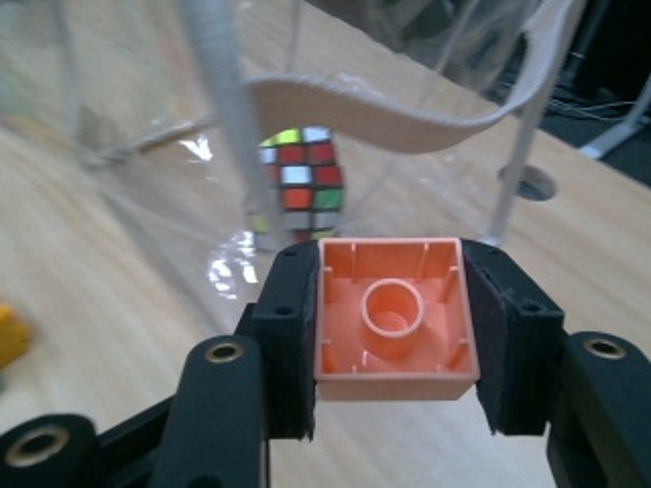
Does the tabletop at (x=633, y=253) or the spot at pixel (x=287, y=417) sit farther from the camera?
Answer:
The tabletop at (x=633, y=253)
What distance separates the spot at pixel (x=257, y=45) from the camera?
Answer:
48.7cm
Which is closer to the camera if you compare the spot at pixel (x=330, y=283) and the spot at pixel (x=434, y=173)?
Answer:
The spot at pixel (x=330, y=283)
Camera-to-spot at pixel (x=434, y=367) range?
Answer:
8.9cm
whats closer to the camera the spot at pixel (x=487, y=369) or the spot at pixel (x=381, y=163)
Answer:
The spot at pixel (x=487, y=369)
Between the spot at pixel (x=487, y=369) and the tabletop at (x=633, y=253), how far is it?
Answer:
31.2cm
